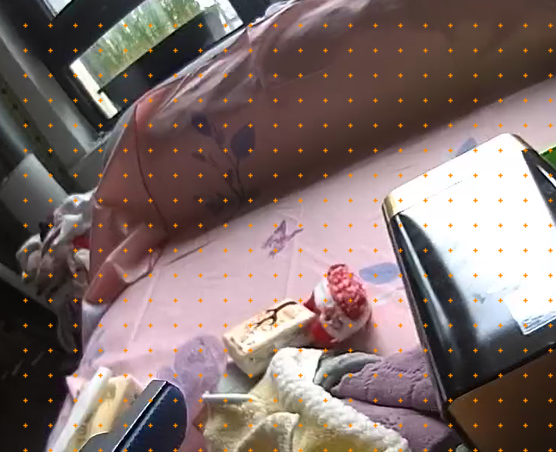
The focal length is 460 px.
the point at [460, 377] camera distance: 13.3 centimetres.
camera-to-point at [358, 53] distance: 56.1 centimetres.
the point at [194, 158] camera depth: 70.7 centimetres.
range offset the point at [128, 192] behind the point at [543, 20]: 30.1 centimetres.
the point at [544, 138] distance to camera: 38.7 centimetres.
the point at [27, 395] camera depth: 174.1 centimetres.
